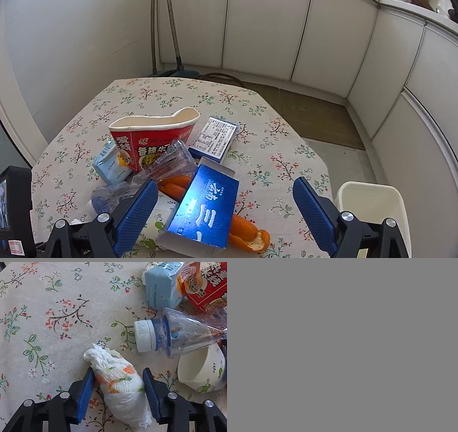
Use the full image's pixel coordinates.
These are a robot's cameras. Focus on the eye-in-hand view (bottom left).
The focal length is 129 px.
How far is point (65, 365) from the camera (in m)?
0.12
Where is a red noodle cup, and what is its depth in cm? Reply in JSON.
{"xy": [215, 285], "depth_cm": 10.9}
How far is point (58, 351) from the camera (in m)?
0.12
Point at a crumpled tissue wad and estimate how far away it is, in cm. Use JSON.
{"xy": [123, 387], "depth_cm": 9.8}
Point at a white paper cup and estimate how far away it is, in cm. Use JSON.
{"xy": [202, 370], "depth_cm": 10.8}
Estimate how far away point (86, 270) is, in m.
0.15
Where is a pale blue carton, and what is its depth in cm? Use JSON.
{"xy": [161, 287], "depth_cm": 12.3}
